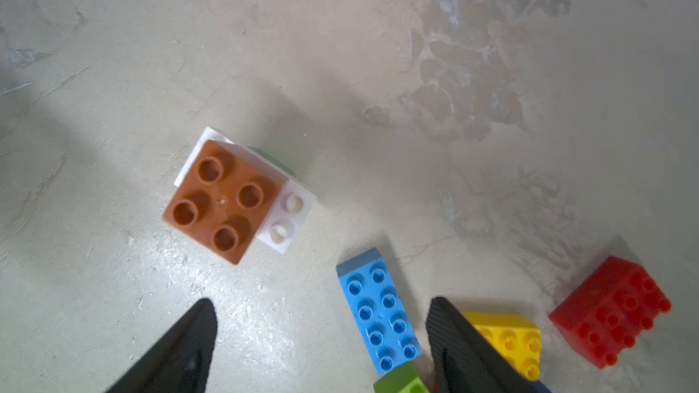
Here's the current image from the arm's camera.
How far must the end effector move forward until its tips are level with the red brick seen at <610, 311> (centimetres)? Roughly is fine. Around 6 centimetres
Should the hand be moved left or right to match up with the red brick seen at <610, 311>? Right
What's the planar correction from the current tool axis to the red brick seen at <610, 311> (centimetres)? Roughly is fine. Right: 19 centimetres, then down: 8 centimetres
